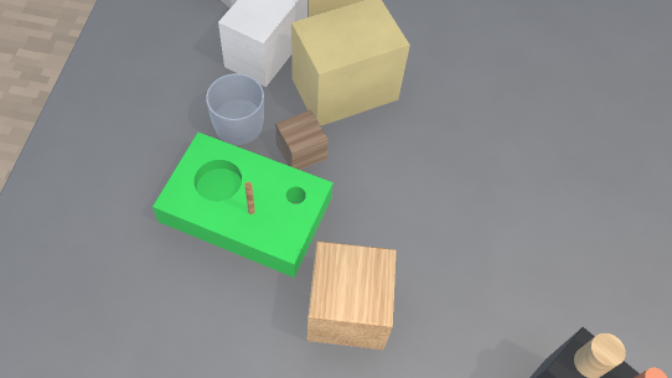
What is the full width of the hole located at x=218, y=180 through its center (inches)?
1.5
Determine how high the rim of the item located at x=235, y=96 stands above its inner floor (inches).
1.2
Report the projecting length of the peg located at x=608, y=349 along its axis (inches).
1.1
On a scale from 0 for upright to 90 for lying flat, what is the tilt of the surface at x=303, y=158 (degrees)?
0
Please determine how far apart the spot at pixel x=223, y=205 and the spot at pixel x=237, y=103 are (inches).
4.3
